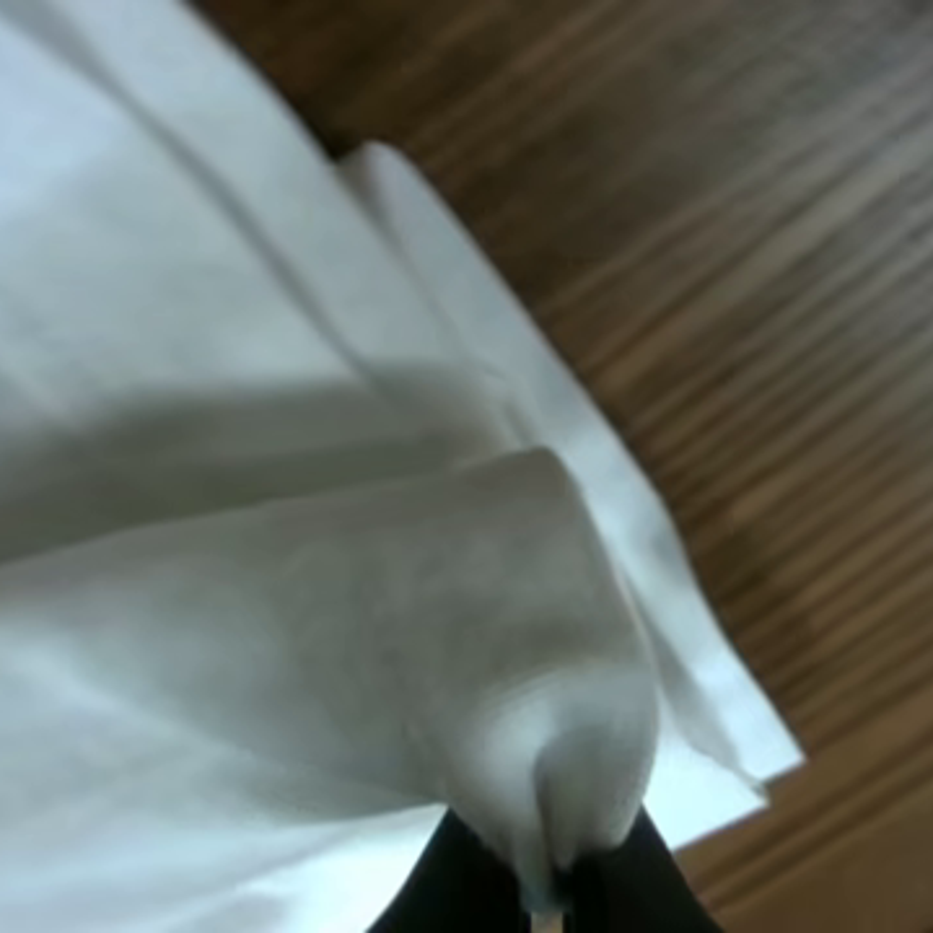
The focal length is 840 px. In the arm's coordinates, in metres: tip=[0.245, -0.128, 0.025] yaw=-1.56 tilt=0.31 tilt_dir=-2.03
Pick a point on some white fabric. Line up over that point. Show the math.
White fabric: at (97, 333)
Where the gripper would land: (491, 572)
Gap right in the image ~ -0.043 m
Gap up in the image ~ 0.042 m
Image right, in the arm's axes = (cos(yaw), sin(yaw)) = (cos(-1.56), sin(-1.56)) = (0.011, -1.000)
Image up, in the arm's axes = (-sin(yaw), cos(yaw)) = (1.000, 0.011)
Move = gap right * image right + gap up * image up = -0.043 * (0.011, -1.000) + 0.042 * (1.000, 0.011) = (0.042, 0.043) m
New position = tip + move = (0.245, -0.128) + (0.042, 0.043) = (0.287, -0.085) m
Distance to move = sqrt(0.042**2 + 0.043**2) = 0.060 m
Already lined up (within 0.02 m)? 0.060 >= 0.02, so no
